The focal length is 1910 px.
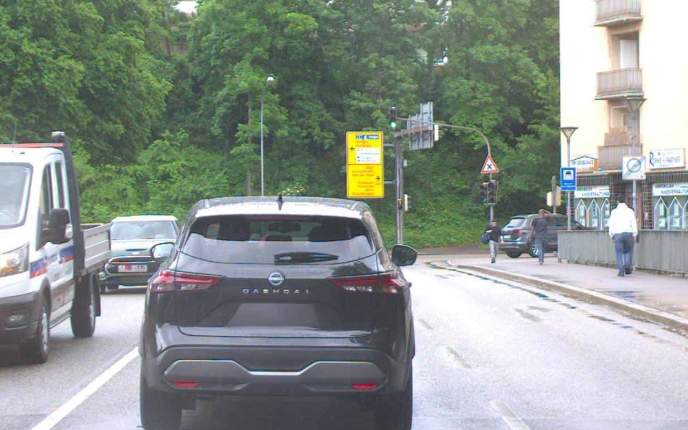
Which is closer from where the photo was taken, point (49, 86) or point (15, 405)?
point (15, 405)

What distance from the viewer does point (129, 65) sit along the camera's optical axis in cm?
6900

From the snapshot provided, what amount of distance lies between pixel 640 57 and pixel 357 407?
63611 mm

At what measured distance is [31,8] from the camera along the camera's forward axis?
223 ft

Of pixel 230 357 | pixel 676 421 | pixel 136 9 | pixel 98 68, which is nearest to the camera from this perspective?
pixel 230 357

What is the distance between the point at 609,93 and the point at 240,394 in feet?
215

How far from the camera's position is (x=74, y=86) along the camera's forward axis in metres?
68.0

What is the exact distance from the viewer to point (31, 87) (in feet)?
219

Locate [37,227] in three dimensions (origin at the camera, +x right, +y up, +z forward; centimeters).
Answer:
(-305, -12, 1900)

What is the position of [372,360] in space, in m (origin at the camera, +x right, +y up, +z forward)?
(0.18, -0.89, 11.78)

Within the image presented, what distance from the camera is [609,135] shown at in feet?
250

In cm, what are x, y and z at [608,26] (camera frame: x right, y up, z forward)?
(1053, 745, 7615)

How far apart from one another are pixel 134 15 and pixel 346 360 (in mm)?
61372

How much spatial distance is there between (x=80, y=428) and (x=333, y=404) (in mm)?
2075

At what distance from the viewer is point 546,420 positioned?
545 inches

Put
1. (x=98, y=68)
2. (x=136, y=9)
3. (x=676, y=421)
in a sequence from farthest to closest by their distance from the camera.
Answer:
(x=136, y=9)
(x=98, y=68)
(x=676, y=421)

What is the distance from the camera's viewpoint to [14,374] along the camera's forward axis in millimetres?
17714

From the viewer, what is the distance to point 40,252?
61.3ft

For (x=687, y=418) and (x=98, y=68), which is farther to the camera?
(x=98, y=68)

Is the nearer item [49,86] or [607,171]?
[49,86]

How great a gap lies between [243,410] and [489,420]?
97.8 inches

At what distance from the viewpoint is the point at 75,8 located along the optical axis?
66.9 m

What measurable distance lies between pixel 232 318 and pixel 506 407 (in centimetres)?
349
